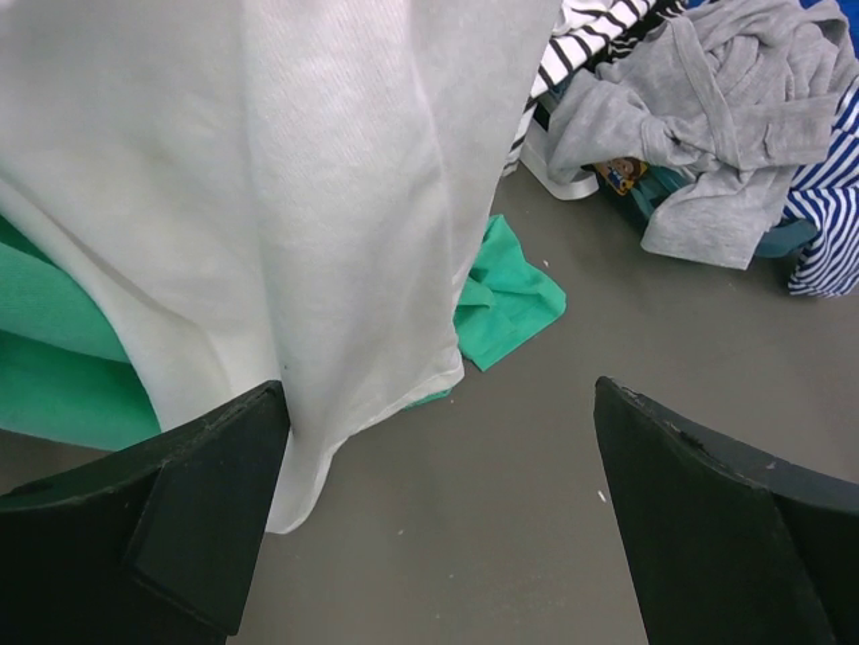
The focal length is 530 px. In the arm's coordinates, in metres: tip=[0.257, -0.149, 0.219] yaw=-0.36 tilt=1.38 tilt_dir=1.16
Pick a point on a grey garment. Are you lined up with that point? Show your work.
Grey garment: at (726, 97)
Spot straight below the gripper: (366, 506)
Error right in the image ~ 0.229 m
Error up in the image ~ 0.272 m
Image right, in the arm's axes = (cos(yaw), sin(yaw)) = (cos(-0.36), sin(-0.36)) = (0.936, -0.352)
Image up, in the arm's axes = (-sin(yaw), cos(yaw)) = (0.352, 0.936)
Move = error right * image right + error up * image up = 0.229 * (0.936, -0.352) + 0.272 * (0.352, 0.936) = (0.310, 0.174) m
Goal = tip + move = (0.257, -0.149) + (0.310, 0.174) = (0.567, 0.025) m
Length of the move = sqrt(0.310**2 + 0.174**2) = 0.355 m
Lined up (within 0.02 m)? 0.355 >= 0.02, so no
